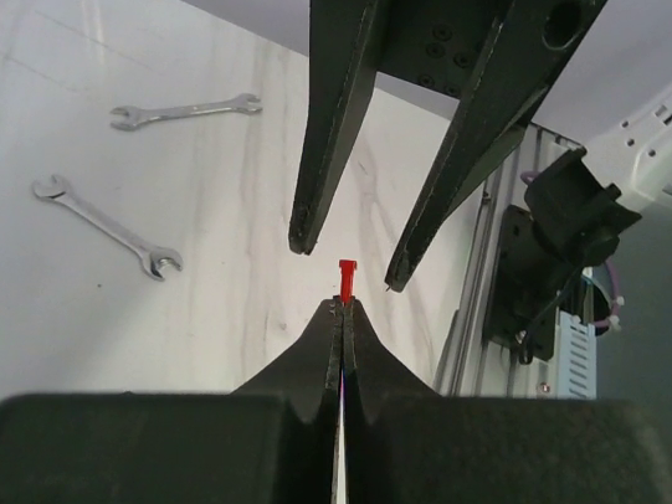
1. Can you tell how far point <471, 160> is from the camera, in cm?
12.9
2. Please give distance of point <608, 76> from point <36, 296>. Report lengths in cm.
70.6
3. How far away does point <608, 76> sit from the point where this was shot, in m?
0.639
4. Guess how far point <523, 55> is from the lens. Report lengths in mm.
116
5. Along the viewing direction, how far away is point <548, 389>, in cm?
44.4
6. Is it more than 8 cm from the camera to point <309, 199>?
yes
